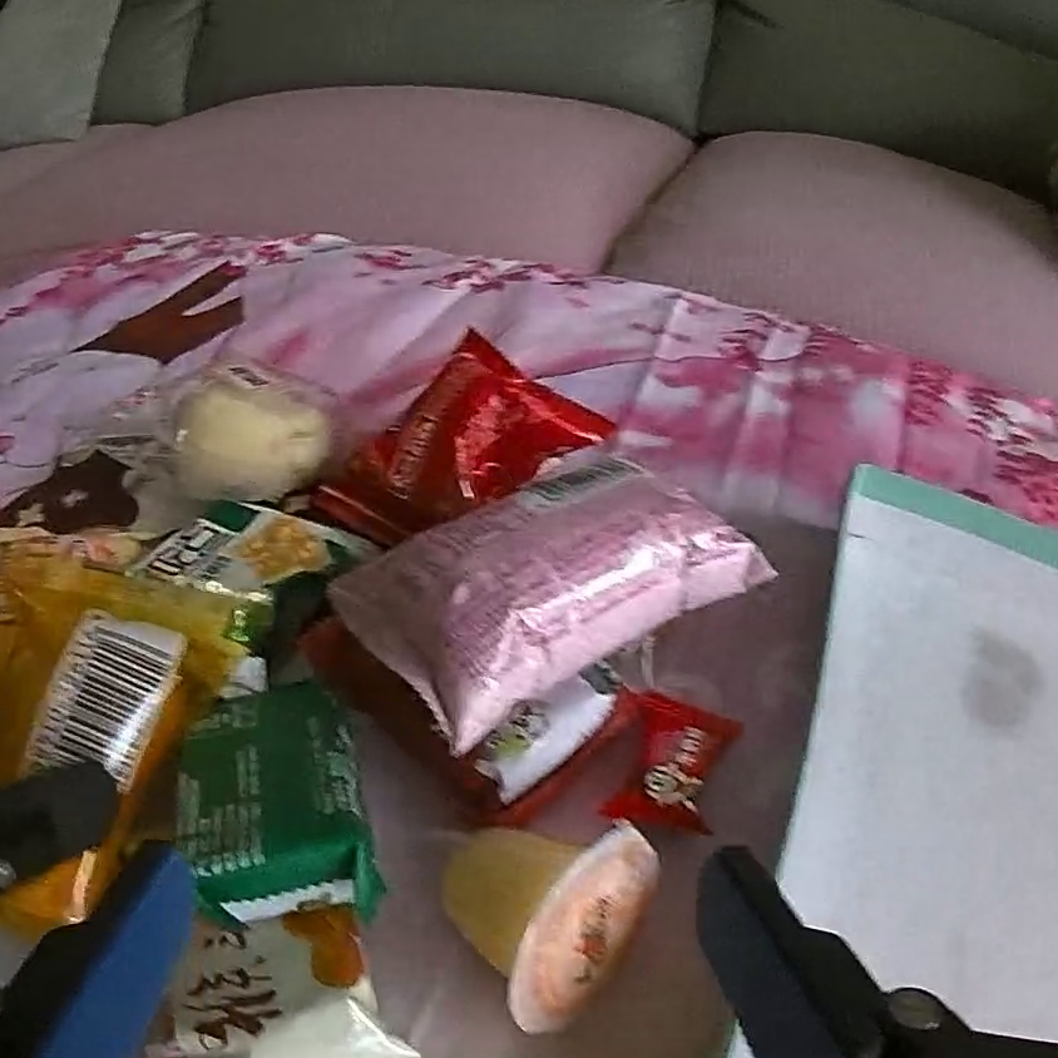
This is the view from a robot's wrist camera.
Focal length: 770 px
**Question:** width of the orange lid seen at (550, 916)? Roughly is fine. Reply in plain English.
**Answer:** Measured across, the orange lid seen at (550, 916) comes to 4 centimetres.

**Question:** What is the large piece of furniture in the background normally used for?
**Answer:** It is a sofa, which is normally used for sitting on.

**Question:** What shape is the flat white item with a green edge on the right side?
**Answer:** It looks rectangular, with straight edges.

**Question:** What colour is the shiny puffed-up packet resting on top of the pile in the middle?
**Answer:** The packet is pink.

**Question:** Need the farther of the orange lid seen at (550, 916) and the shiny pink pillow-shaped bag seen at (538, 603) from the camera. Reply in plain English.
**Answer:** Of the orange lid seen at (550, 916) and the shiny pink pillow-shaped bag seen at (538, 603), the one sitting further away is the shiny pink pillow-shaped bag.

